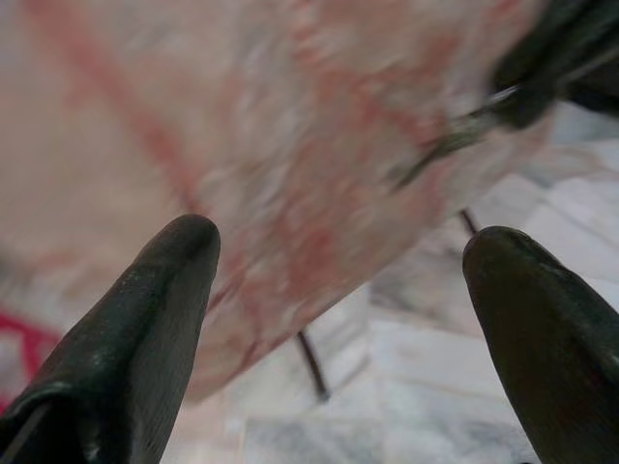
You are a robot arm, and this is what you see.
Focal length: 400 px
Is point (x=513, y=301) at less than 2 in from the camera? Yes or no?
No
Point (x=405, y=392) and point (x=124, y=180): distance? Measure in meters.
0.685 m
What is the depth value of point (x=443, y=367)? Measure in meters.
0.800 m
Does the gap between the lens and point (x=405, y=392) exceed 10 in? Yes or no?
Yes
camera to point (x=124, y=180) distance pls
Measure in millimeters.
314 mm
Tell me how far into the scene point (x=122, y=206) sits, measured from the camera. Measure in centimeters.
32.6 cm
